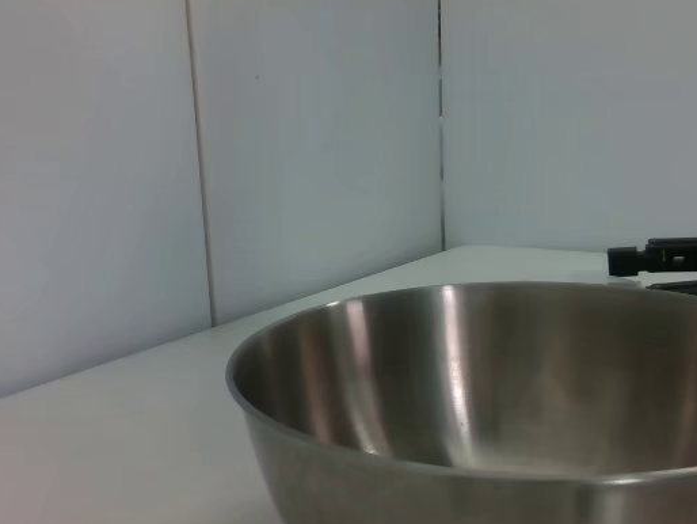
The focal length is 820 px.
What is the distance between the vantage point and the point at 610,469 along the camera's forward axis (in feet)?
1.221

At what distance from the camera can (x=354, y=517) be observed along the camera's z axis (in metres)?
0.240

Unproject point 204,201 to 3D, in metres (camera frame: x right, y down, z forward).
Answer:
(-0.120, -0.050, 0.682)

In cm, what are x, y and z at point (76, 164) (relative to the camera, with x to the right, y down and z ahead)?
(-19.4, -6.9, 58.4)

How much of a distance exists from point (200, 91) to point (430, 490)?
0.508 meters

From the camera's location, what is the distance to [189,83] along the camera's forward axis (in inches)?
25.89

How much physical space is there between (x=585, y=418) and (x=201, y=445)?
20.6 centimetres

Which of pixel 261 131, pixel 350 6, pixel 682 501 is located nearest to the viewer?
pixel 682 501

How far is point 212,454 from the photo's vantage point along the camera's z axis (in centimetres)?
44.6

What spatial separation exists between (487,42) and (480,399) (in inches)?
23.76

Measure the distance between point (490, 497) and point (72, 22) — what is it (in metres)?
0.478

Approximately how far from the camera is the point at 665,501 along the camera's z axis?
0.701ft

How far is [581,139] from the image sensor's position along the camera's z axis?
88.4 centimetres

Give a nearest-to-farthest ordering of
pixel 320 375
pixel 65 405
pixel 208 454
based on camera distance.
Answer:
1. pixel 320 375
2. pixel 208 454
3. pixel 65 405

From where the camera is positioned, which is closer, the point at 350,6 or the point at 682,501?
the point at 682,501

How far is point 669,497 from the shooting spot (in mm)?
213

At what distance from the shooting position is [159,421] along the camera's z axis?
1.630ft

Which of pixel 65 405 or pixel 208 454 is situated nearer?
pixel 208 454

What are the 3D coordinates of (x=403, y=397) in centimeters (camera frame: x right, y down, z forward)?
(2.6, 6.5, 39.6)

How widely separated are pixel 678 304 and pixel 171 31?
1.435ft

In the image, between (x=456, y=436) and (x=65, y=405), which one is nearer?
(x=456, y=436)

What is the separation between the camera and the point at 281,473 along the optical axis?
0.260 meters

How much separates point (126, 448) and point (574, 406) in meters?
0.243
